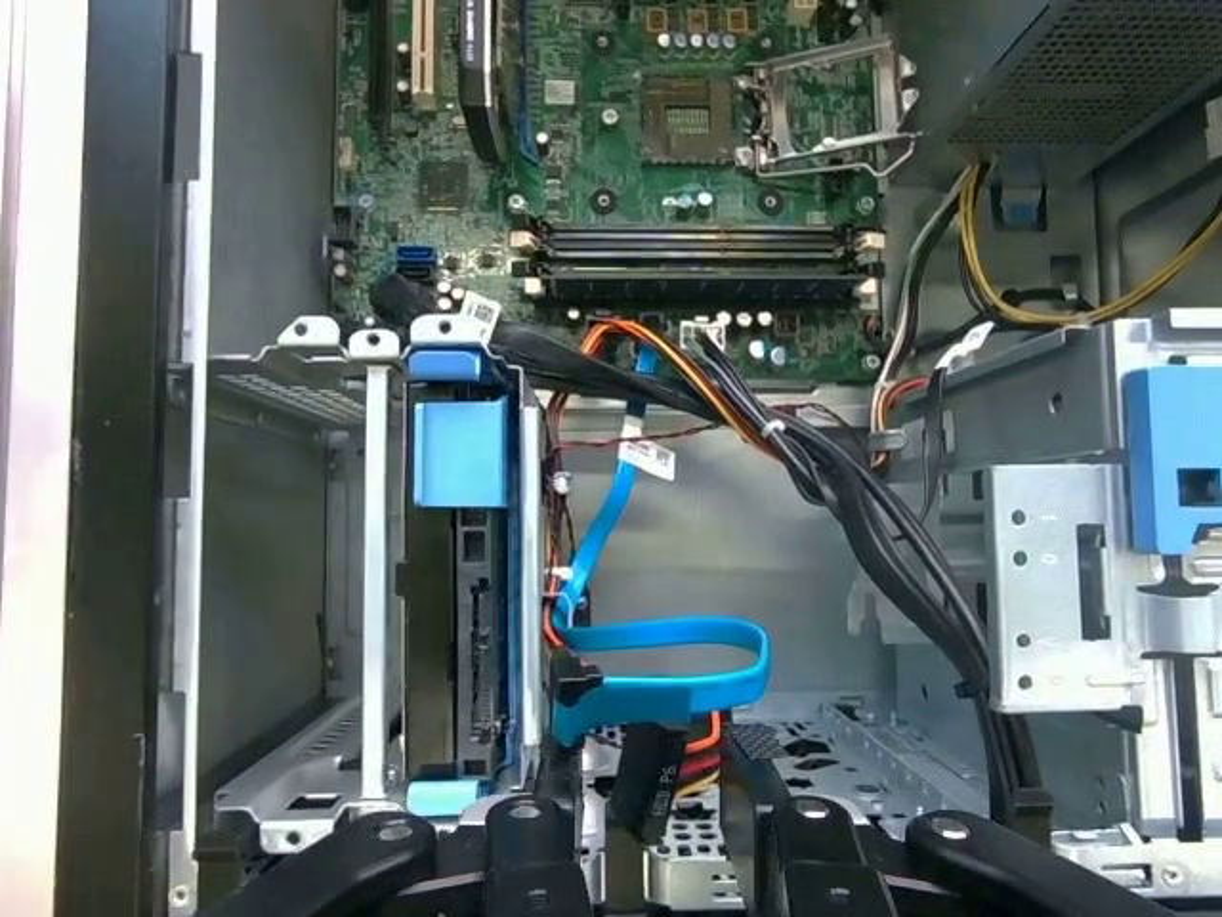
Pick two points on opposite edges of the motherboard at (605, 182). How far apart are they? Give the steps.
Physical span ≈ 24.5 cm
Opposite edges: (336, 172), (881, 193)
Span in pixels = √((881 − 336)² + (193 − 172)²) = 545 px
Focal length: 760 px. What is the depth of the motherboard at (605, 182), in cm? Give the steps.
Depth = focal length × physical span ÷ span in pixels = 760 × 24.5 ÷ 545 = 34.2 cm
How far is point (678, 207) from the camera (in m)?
0.338
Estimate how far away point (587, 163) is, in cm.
33.9
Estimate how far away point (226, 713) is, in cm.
22.9
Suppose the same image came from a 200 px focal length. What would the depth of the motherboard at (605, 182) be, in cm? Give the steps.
Depth = focal length × physical span ÷ span in pixels = 200 × 24.5 ÷ 545 = 9.0 cm
